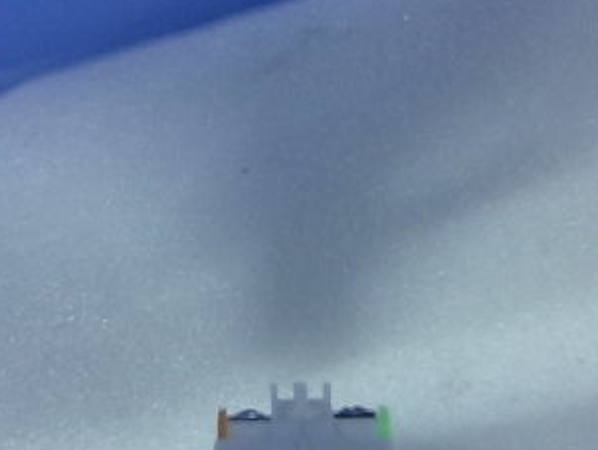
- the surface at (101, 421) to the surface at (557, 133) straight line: 14 cm
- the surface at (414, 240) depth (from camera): 23 cm
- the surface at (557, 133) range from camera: 22 cm
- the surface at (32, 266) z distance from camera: 23 cm
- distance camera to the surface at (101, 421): 24 cm
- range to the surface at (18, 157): 22 cm
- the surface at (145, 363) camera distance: 23 cm
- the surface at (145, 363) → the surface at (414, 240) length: 8 cm
